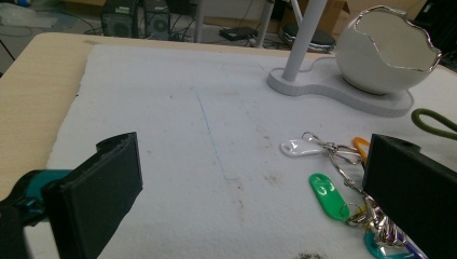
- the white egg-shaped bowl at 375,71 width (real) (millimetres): 123
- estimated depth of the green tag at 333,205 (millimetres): 199
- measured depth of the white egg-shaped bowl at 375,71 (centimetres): 32.1
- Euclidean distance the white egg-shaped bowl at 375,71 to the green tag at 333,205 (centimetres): 22.1
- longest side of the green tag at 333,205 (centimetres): 4.7
